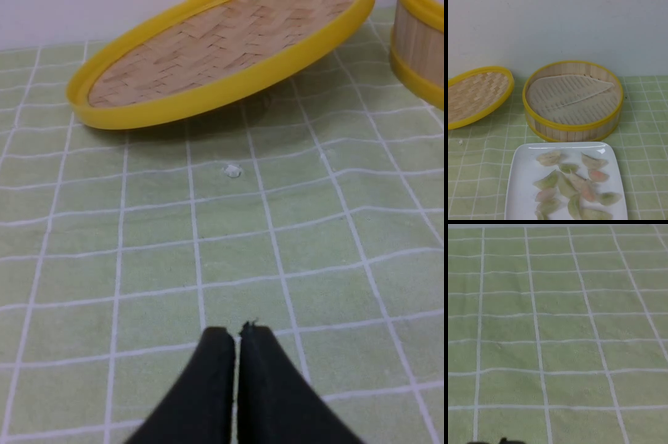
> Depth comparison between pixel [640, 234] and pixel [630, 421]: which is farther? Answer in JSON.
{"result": "pixel [640, 234]"}
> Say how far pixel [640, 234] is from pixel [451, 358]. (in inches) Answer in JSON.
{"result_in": 11.7}
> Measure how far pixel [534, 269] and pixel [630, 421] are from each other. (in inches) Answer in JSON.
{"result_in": 8.8}
